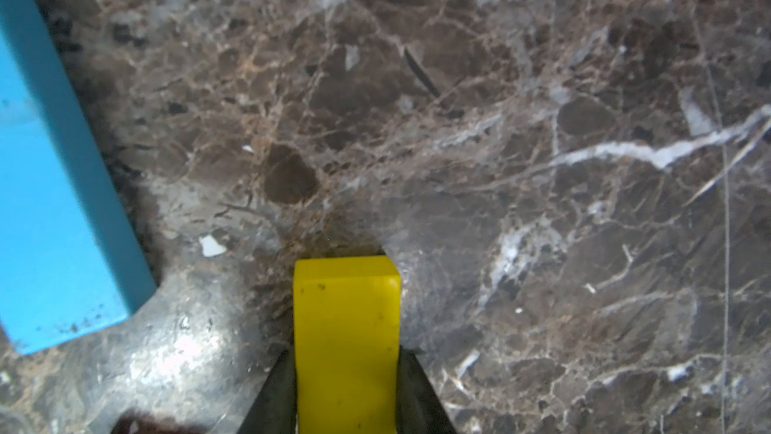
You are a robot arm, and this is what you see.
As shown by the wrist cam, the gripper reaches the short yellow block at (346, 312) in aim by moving up.
